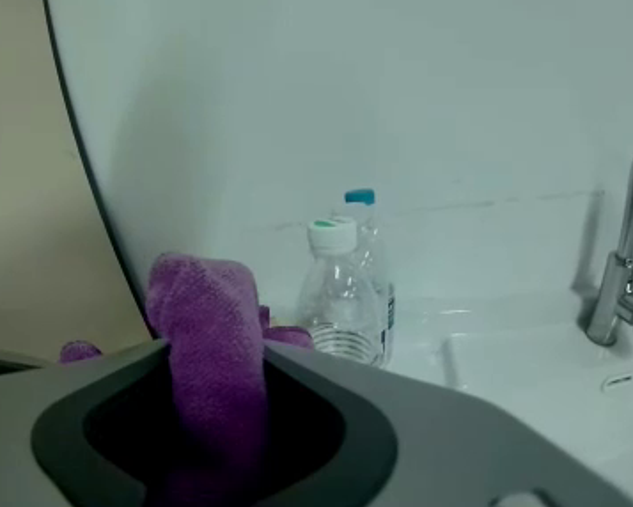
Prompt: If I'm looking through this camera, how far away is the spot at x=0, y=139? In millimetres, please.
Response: 254 mm, roughly.

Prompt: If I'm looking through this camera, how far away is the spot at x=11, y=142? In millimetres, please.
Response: 275 mm, roughly.

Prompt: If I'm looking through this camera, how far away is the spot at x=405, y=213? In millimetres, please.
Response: 348 mm, roughly.

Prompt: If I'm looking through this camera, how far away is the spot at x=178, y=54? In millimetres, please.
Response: 312 mm, roughly.

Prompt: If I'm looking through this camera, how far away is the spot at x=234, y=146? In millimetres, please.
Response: 359 mm, roughly.

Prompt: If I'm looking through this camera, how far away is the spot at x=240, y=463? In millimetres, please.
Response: 84 mm, roughly.

